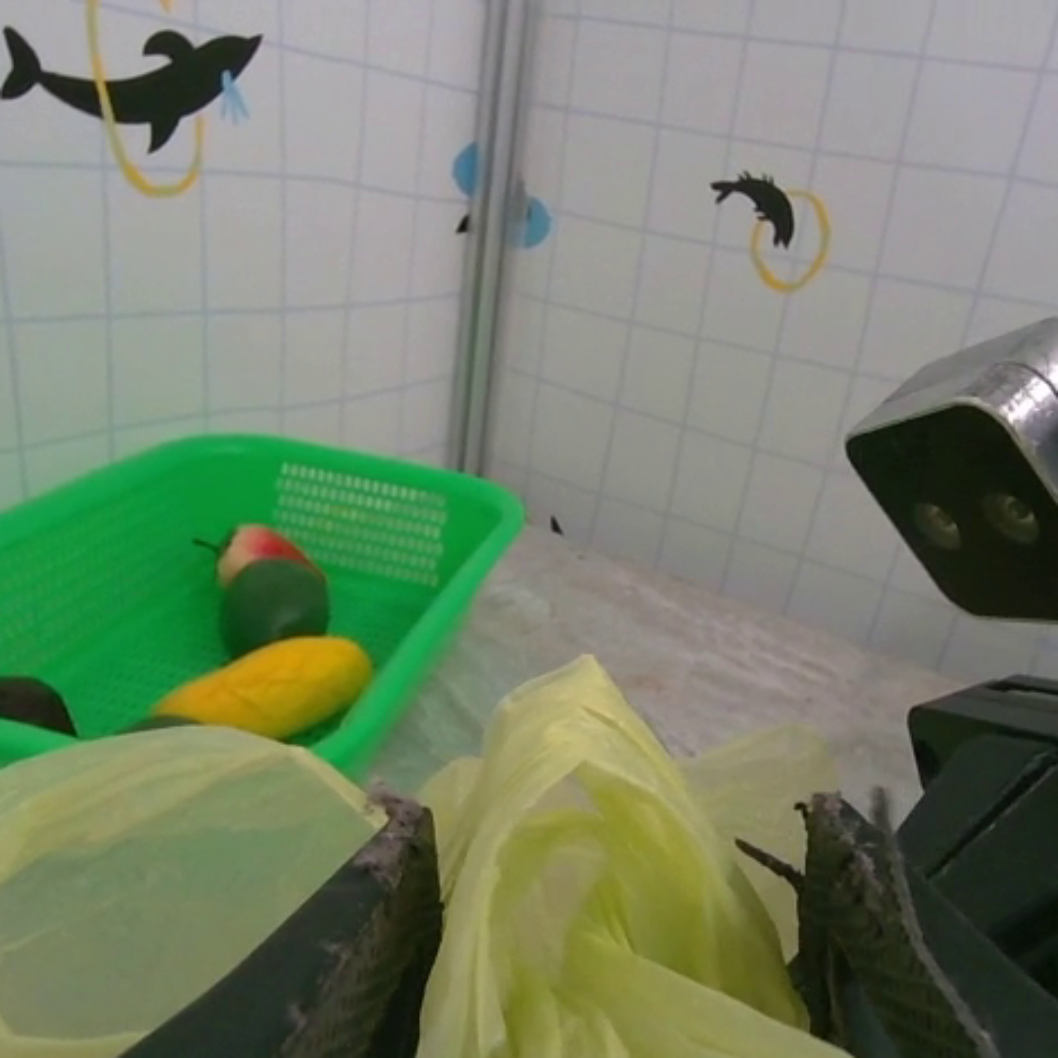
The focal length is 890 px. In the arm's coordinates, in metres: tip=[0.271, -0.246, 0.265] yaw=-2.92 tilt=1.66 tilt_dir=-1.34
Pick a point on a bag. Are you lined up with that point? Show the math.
Bag: at (592, 905)
Where the gripper would land if it went straight down: (608, 916)
Error right in the image ≈ -0.002 m
Error up in the image ≈ 0.002 m
Image right, in the arm's axes = (cos(yaw), sin(yaw)) = (cos(-2.92), sin(-2.92)) = (-0.976, -0.220)
Image up, in the arm's axes = (-sin(yaw), cos(yaw)) = (0.220, -0.976)
Move = error right × image right + error up × image up = -0.002 × (-0.976, -0.220) + 0.002 × (0.220, -0.976) = (0.002, -0.002) m
Goal = tip + move = (0.271, -0.246) + (0.002, -0.002) = (0.273, -0.248) m
Distance to move = √(0.002² + (-0.002)²) = 0.003 m
Lined up (within 0.02 m)? 0.003 < 0.02, so yes
